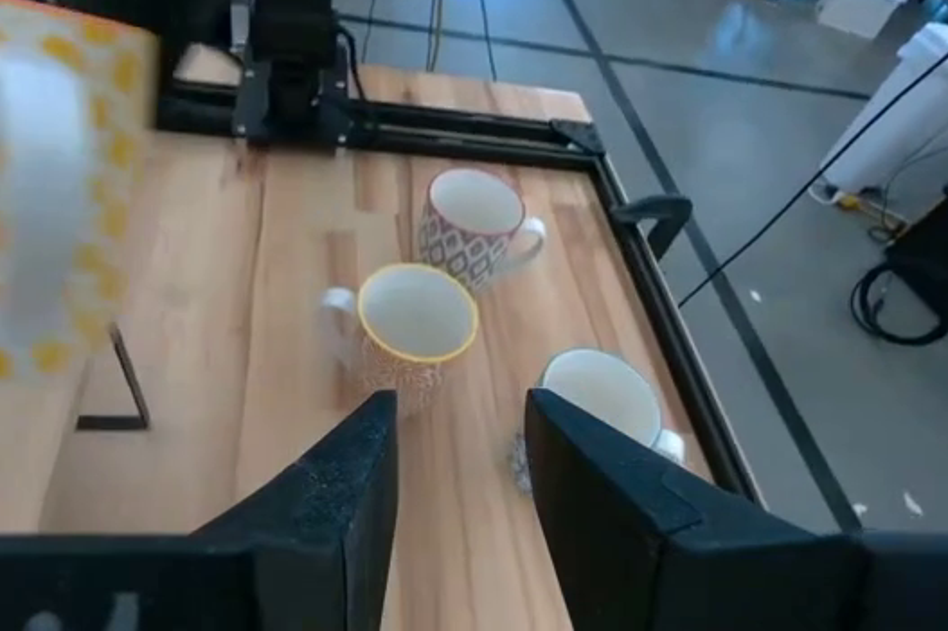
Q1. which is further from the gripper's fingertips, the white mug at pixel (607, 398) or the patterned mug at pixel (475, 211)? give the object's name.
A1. patterned mug

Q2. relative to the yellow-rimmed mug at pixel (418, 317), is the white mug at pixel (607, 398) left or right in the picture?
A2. right

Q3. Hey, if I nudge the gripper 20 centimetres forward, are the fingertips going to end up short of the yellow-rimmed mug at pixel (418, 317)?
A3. Yes

